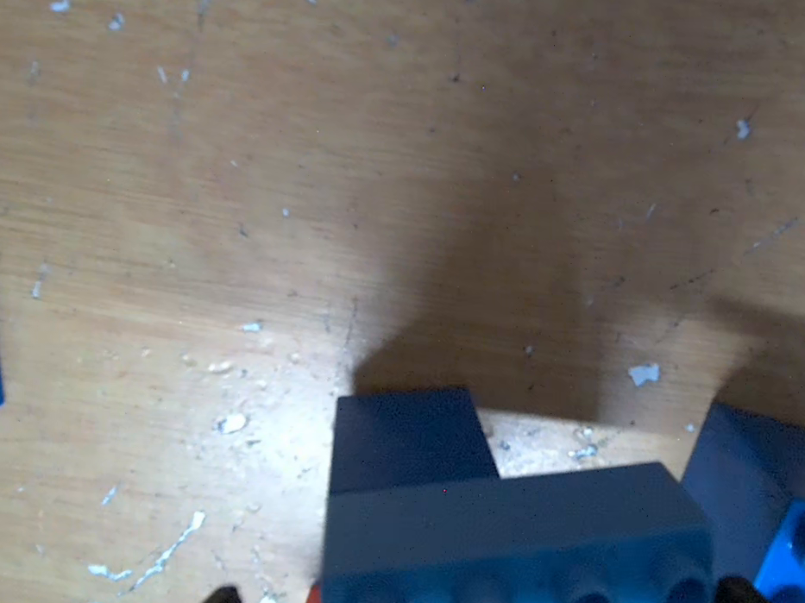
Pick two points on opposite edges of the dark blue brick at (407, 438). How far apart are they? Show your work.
True size: about 3.1 cm
Edge pixels: (332, 448), (482, 429)
Size in the image = sqrt((482 - 332)^2 + (448 - 429)^2) = 151 px
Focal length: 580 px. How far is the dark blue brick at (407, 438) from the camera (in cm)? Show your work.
Distance from the camera = focal length * true size / size in the image = 580 * 3.1 / 151 = 11.9 cm
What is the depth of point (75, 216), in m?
0.133
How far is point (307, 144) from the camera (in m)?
0.129
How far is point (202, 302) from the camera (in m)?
0.138
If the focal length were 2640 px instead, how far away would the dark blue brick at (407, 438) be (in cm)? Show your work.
Distance from the camera = focal length * true size / size in the image = 2640 * 3.1 / 151 = 54.2 cm
